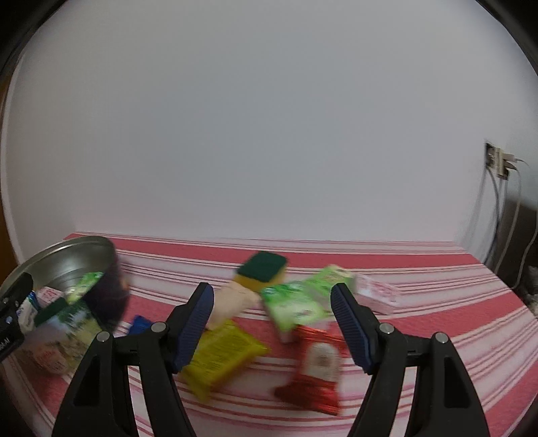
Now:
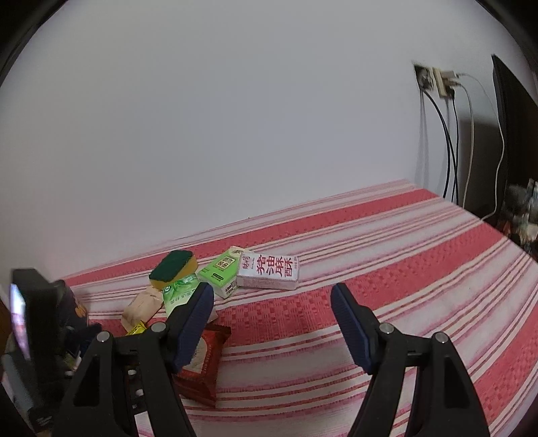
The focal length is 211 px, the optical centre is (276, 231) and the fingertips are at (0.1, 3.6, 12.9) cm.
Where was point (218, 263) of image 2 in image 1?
[324, 276]
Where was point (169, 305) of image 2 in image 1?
[277, 308]
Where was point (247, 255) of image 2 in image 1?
[362, 276]
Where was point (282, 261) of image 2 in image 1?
[389, 288]
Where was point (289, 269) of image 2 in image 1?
[393, 296]
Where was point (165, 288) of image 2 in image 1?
[266, 289]
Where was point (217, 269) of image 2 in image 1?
[326, 283]
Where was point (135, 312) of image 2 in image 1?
[220, 307]
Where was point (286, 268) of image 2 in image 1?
[391, 295]
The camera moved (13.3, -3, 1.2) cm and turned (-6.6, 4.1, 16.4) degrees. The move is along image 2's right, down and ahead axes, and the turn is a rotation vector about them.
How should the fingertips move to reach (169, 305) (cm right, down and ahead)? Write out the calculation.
Same point in image 1: (277, 308)
Lens distortion: too large to triangulate
Estimated depth ~ 21.4 cm
Right of the camera ~ -12.5 cm
Down from the camera ~ 8.6 cm
Offset = (right, down, depth) - fingertips = (-12.5, 8.6, 21.4) - (0.1, 3.6, 12.9) = (-12.6, 5.0, 8.5) cm
Between the fingers? no
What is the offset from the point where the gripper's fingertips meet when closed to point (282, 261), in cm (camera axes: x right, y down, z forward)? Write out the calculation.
Same point in image 1: (389, 288)
Lens distortion: too large to triangulate
Estimated depth ~ 24.5 cm
Right of the camera = (x - centre x) * depth / focal length = (282 - 276) * 24.5 / 211 = 0.7 cm
Down from the camera = (y - centre y) * depth / focal length = (261 - 231) * 24.5 / 211 = 3.5 cm
Offset = (right, down, depth) - fingertips = (0.7, 3.5, 24.5) - (0.1, 3.6, 12.9) = (0.6, -0.1, 11.6) cm
Between the fingers? no
